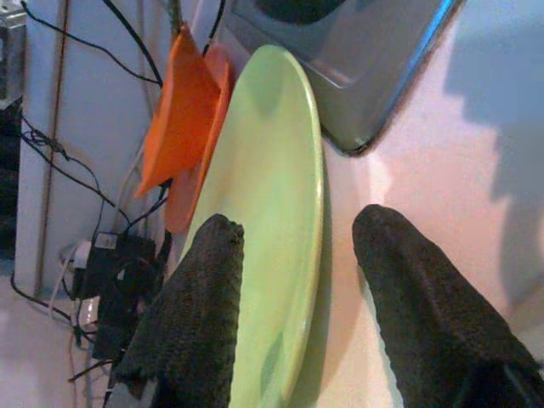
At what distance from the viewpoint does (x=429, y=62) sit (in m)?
0.11

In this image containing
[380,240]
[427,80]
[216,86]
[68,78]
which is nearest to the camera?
[380,240]

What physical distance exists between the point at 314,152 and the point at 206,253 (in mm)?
74

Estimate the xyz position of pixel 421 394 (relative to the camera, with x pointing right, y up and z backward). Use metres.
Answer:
(0.028, -0.035, -0.065)

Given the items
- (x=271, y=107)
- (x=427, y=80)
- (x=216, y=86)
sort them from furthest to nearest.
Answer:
(x=216, y=86), (x=271, y=107), (x=427, y=80)

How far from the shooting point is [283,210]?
0.587 ft

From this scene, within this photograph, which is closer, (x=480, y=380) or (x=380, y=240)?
(x=480, y=380)

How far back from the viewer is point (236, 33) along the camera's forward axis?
0.37 m

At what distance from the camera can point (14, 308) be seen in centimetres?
66.7

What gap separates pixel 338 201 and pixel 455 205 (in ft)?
0.16

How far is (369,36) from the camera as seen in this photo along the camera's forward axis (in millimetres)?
142

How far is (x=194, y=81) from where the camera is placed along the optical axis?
0.31 m

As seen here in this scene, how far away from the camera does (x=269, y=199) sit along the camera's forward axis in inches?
7.90

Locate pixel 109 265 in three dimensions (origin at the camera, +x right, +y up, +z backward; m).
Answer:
(-0.279, -0.097, -0.579)

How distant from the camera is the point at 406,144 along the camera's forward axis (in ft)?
0.38

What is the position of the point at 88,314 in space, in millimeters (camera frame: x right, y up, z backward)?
(-305, -174, -562)

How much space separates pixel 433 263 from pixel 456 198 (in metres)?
0.03

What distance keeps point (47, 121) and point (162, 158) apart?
0.32m

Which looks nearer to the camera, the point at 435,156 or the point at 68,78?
the point at 435,156

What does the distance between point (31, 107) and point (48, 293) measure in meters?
0.41

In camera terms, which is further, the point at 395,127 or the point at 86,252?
the point at 86,252

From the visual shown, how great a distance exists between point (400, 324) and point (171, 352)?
0.05 metres

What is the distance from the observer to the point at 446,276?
69 millimetres
